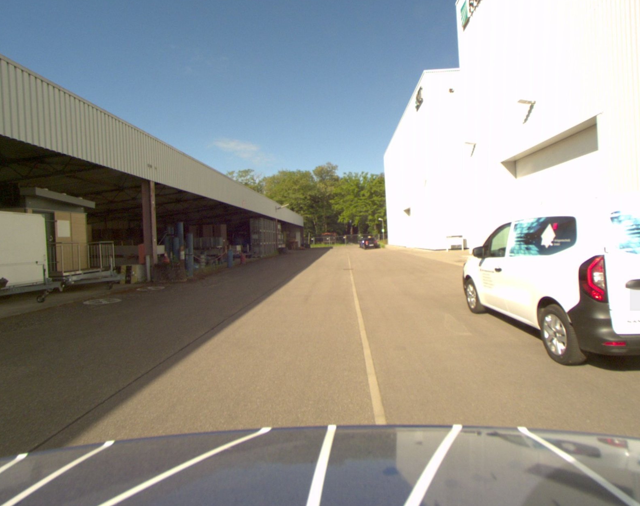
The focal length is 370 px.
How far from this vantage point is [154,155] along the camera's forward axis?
14.4m

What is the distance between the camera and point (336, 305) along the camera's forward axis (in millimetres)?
9326

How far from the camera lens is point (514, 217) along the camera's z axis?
52.7 ft

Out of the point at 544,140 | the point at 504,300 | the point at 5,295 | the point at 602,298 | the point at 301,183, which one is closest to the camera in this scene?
the point at 602,298

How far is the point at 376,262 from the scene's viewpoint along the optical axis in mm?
23882

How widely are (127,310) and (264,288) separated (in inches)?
177

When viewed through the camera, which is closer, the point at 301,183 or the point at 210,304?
the point at 210,304

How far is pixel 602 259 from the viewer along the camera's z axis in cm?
331

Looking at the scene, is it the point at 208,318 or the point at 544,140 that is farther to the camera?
the point at 544,140

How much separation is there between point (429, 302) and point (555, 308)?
528 centimetres

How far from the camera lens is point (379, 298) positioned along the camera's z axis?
33.3 ft

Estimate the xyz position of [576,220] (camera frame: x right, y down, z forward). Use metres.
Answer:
(2.65, -0.34, 3.72)

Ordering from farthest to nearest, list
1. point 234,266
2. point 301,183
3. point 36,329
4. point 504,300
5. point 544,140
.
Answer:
1. point 301,183
2. point 234,266
3. point 544,140
4. point 36,329
5. point 504,300

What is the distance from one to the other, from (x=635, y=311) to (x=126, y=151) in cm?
1379

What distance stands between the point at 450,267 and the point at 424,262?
373 cm

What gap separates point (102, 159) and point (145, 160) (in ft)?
8.17

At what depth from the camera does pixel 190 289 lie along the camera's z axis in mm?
12893

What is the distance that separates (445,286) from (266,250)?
25293 mm

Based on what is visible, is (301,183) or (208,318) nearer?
(208,318)

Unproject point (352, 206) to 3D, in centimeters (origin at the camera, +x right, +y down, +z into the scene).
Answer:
(681, -946, 7527)

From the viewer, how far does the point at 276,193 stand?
7777 cm

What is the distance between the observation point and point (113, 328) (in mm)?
7432

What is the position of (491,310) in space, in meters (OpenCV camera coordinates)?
(2.64, 0.88, 5.62)
